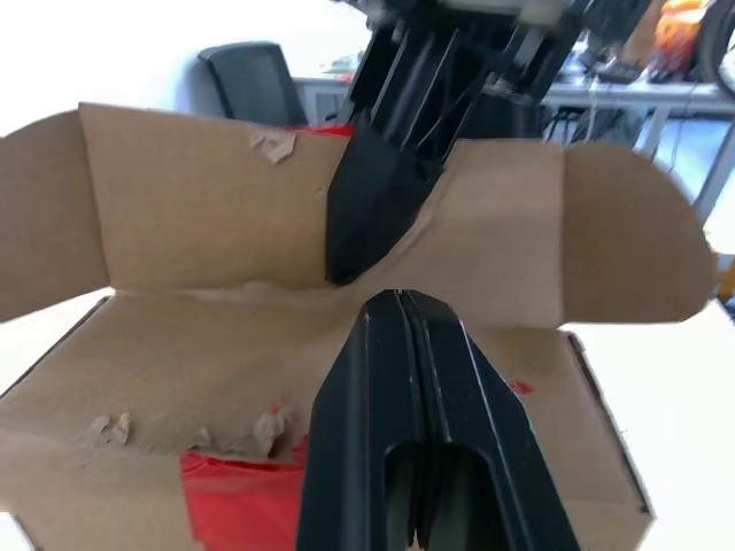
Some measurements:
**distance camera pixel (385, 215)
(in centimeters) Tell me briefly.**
Along the camera's viewing axis, pixel (385, 215) is 12.1 cm out.

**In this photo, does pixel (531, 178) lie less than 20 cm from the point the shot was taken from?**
Yes

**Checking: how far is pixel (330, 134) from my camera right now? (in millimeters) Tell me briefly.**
From the viewpoint of this photo, pixel (330, 134) is 129 mm away.

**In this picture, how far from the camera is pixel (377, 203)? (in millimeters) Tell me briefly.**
Measured from the camera, pixel (377, 203) is 119 mm away.

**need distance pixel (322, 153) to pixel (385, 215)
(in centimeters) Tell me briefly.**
The Euclidean distance from pixel (322, 153) to pixel (385, 215) measures 2.7 cm.

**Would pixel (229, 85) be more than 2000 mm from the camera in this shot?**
No

